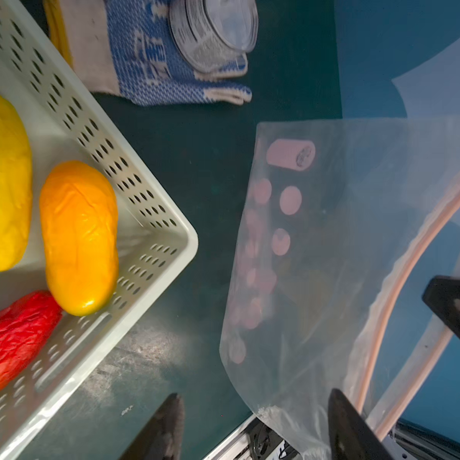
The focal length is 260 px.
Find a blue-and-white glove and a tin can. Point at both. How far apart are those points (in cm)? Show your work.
Blue-and-white glove: pixel (155, 59), depth: about 26.1 cm
Tin can: pixel (214, 32), depth: about 24.0 cm
Gap across the image: about 6.4 cm
Depth gap = 26.1 - 24.0 = 2.1 cm
Distance = sqrt(gap across the image^2 + depth gap^2) = sqrt(6.4^2 + 2.1^2) = 6.7 cm
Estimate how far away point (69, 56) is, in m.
0.216
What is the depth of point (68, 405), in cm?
24.7
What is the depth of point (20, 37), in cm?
16.3
